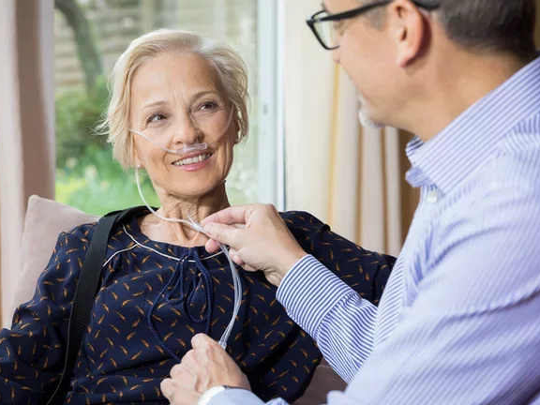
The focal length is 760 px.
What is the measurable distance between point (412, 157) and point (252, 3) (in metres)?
2.64

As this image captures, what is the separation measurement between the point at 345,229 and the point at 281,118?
2.11 ft

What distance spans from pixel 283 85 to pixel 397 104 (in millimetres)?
2305

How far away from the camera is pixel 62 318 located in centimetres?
164

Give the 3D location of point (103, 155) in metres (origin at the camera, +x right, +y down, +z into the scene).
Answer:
(-0.75, -0.21, 3.38)

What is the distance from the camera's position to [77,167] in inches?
130

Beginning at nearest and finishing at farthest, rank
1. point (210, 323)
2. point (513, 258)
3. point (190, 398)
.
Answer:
point (513, 258), point (190, 398), point (210, 323)

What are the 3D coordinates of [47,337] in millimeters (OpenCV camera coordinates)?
(-481, 293, 1613)

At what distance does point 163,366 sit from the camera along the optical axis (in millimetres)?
1594

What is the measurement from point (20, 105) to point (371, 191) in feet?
4.71

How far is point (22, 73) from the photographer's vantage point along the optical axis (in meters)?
2.43

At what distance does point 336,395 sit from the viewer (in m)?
0.99

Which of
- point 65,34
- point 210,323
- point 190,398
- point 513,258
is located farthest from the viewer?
point 65,34

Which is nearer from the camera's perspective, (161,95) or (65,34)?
(161,95)

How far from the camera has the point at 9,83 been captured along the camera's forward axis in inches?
91.6

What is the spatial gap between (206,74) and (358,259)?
1.83 feet

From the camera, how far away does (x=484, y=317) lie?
2.87 feet

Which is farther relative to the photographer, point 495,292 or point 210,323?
point 210,323

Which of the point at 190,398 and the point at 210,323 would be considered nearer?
the point at 190,398

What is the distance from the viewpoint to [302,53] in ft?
10.0

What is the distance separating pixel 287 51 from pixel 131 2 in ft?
2.61

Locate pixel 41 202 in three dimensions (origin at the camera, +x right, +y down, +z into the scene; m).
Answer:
(-0.61, 0.00, 2.00)

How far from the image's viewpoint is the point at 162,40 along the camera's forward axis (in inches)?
69.5
